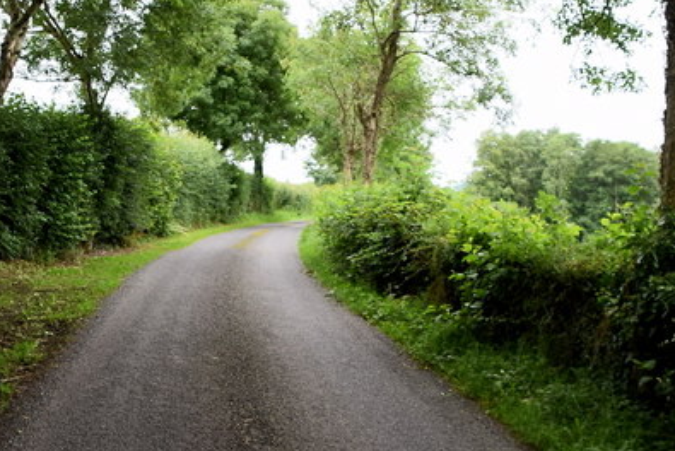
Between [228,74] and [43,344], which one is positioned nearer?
[43,344]

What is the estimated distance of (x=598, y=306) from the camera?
564 centimetres

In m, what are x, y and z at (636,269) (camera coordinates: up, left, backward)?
(-0.40, -2.67, -5.13)

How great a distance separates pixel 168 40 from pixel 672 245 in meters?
13.8

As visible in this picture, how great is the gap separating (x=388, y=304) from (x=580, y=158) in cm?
5207

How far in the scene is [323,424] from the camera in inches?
192

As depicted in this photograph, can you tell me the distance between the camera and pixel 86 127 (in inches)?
603

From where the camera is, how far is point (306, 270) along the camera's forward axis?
47.3ft

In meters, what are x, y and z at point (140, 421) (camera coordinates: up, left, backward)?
(-1.72, 1.73, -4.83)

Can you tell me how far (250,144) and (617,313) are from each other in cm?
3244

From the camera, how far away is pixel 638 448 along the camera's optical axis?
4.28 metres

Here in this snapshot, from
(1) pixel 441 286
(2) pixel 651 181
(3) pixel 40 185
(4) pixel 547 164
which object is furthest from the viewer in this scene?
(4) pixel 547 164

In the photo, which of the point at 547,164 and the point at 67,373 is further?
the point at 547,164

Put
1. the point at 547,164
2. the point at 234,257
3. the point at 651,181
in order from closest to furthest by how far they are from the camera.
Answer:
the point at 651,181
the point at 234,257
the point at 547,164

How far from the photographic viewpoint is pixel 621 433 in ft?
14.8

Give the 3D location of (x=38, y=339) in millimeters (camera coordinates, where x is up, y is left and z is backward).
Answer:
(-1483, 3891, -7200)

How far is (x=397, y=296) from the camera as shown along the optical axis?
10.2 m

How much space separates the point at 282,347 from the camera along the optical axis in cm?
728

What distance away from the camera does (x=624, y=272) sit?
210 inches

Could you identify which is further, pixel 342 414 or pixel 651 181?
pixel 651 181

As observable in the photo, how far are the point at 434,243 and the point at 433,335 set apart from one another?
6.95ft

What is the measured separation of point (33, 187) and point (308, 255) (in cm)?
732

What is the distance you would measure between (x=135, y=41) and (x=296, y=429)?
12.9 m
